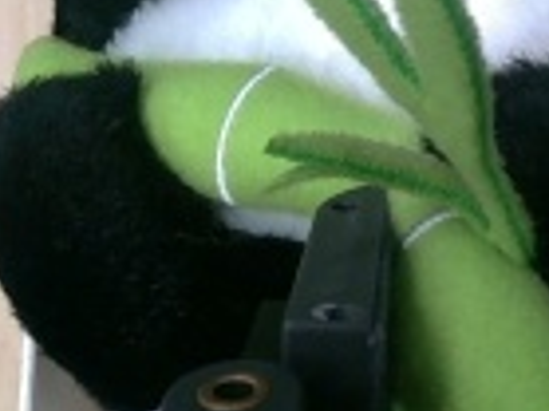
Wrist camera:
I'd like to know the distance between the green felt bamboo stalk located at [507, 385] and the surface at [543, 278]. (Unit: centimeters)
about 1.9 cm

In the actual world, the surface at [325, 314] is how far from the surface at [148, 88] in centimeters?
about 6.1 cm

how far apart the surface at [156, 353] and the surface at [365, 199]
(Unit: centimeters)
about 4.5 cm

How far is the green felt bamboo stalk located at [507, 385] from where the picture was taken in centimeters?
about 8.0 cm

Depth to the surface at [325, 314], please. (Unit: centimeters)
about 7.7 cm

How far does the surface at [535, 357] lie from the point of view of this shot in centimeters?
about 8.2 cm

